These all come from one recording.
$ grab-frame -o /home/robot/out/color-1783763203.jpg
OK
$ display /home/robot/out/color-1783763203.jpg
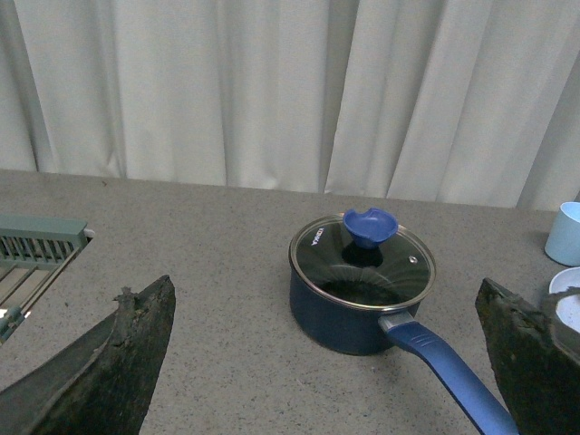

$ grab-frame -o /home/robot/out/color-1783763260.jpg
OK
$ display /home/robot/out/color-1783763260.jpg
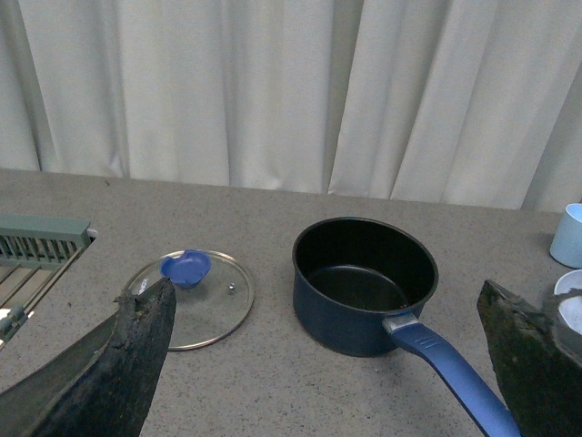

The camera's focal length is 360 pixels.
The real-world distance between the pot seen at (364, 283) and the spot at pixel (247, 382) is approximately 8 inches.
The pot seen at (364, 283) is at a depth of 20 inches.
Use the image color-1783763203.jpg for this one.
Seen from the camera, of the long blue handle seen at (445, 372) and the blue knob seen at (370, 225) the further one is the blue knob.
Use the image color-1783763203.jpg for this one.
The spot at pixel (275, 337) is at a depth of 17 inches.
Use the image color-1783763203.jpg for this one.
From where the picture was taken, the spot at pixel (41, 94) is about 25 inches away.
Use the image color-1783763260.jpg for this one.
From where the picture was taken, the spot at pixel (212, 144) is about 27 inches away.
